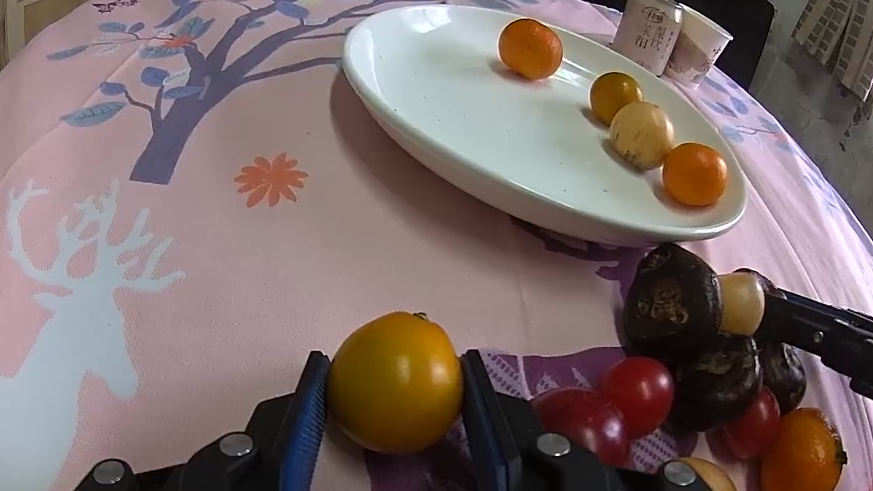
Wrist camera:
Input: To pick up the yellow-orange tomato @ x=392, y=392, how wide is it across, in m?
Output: About 0.034 metres.
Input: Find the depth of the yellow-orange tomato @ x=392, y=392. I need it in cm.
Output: It's roughly 9.8 centimetres from the lens.
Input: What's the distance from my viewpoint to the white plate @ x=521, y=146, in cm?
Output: It's about 21.7 centimetres away.
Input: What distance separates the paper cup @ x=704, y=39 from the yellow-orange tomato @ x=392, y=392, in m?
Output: That's roughly 0.482 metres.
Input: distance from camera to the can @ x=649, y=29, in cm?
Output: Close to 33.5 centimetres.
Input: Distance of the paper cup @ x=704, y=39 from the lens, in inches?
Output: The paper cup @ x=704, y=39 sits about 12.8 inches away.
